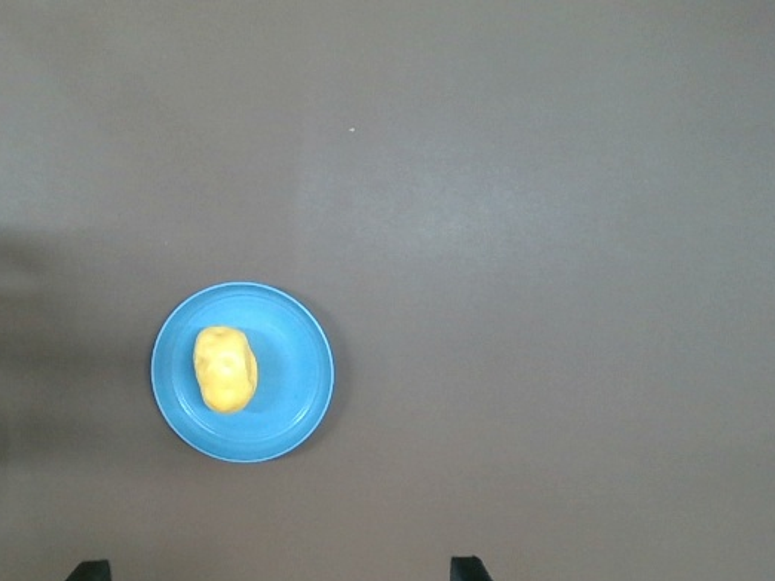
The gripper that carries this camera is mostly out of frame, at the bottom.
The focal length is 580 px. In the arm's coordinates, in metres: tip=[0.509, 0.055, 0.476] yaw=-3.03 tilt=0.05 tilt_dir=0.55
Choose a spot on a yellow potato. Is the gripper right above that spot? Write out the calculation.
Yellow potato: pixel (224, 363)
Going straight down, the gripper lands at: (326, 354)
Error right in the picture ≈ -0.102 m
Error up in the picture ≈ -0.002 m
Picture right, in the arm's axes = (cos(yaw), sin(yaw)) = (cos(-3.03), sin(-3.03)) = (-0.994, -0.111)
Picture up, in the arm's axes = (-sin(yaw), cos(yaw)) = (0.111, -0.994)
Move = error right · picture right + error up · picture up = -0.102 · (-0.994, -0.111) + (-0.002) · (0.111, -0.994) = (0.101, 0.013) m
Target = tip + move = (0.509, 0.055) + (0.101, 0.013) = (0.610, 0.068) m
Distance to move = √(0.101² + 0.013²) = 0.102 m
Lined up (within 0.02 m)? 0.102 ≥ 0.02, so no
